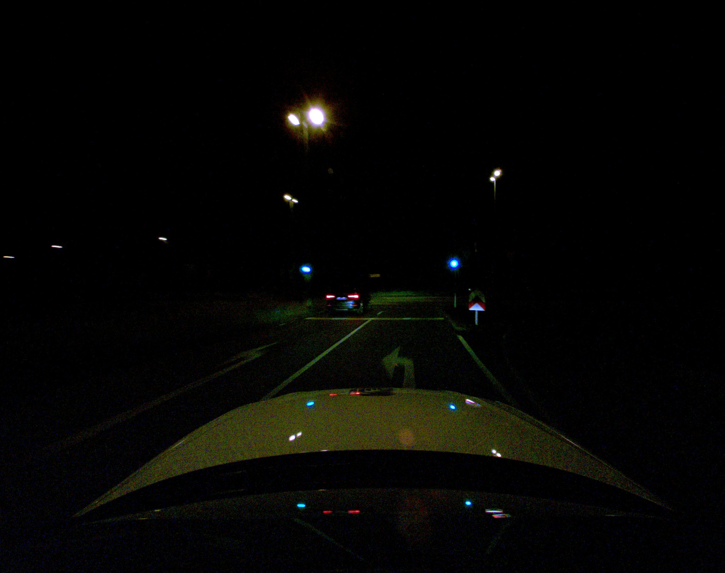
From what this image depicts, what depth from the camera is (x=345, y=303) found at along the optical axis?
13437 millimetres

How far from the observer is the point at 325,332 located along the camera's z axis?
8.87 meters

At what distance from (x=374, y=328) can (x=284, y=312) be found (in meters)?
3.89

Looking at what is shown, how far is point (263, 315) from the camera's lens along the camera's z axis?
32.5 ft

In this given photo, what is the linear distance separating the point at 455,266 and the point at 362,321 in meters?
31.3

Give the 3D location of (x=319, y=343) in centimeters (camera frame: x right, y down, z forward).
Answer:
(-127, 152, 710)

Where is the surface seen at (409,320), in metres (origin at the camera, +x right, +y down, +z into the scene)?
(1.79, 1.48, 11.53)

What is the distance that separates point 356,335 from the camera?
8.21 m

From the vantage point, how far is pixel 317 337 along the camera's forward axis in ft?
26.5

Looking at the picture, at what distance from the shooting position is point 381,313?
14280mm

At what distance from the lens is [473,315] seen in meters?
11.6

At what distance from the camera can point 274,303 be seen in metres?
11.3

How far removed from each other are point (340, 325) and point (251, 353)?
4577 millimetres

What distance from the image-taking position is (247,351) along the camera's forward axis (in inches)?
246

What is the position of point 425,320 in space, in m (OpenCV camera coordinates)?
(2.47, 1.49, 11.50)
